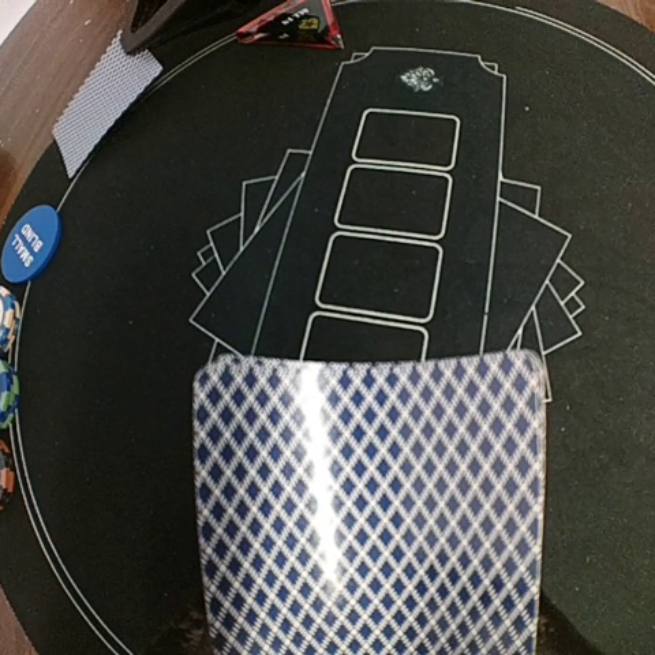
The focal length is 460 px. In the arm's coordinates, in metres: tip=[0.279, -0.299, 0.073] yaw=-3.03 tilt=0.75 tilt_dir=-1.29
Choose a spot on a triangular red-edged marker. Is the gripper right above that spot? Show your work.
Triangular red-edged marker: pixel (306, 23)
Spot straight below the gripper: (370, 579)
Error right in the picture ≈ -0.046 m
Error up in the picture ≈ 0.267 m
Picture right, in the arm's axes = (cos(yaw), sin(yaw)) = (cos(-3.03), sin(-3.03)) = (-0.994, -0.111)
Picture up, in the arm's axes = (-sin(yaw), cos(yaw)) = (0.111, -0.994)
Move = error right · picture right + error up · picture up = -0.046 · (-0.994, -0.111) + 0.267 · (0.111, -0.994) = (0.075, -0.260) m
Target = tip + move = (0.279, -0.299) + (0.075, -0.260) = (0.354, -0.559) m
Distance to move = √(0.075² + (-0.260)²) = 0.271 m
Lined up (within 0.02 m)? 0.271 ≥ 0.02, so no
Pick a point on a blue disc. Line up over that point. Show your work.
Blue disc: pixel (33, 239)
Spot straight below the gripper: (370, 579)
Error right in the picture ≈ -0.200 m
Error up in the picture ≈ 0.139 m
Picture right, in the arm's axes = (cos(yaw), sin(yaw)) = (cos(-3.03), sin(-3.03)) = (-0.994, -0.111)
Picture up, in the arm's axes = (-sin(yaw), cos(yaw)) = (0.111, -0.994)
Move = error right · picture right + error up · picture up = -0.200 · (-0.994, -0.111) + 0.139 · (0.111, -0.994) = (0.214, -0.116) m
Target = tip + move = (0.279, -0.299) + (0.214, -0.116) = (0.493, -0.415) m
Distance to move = √(0.214² + (-0.116)²) = 0.243 m
Already lined up (within 0.02 m)? 0.243 ≥ 0.02, so no
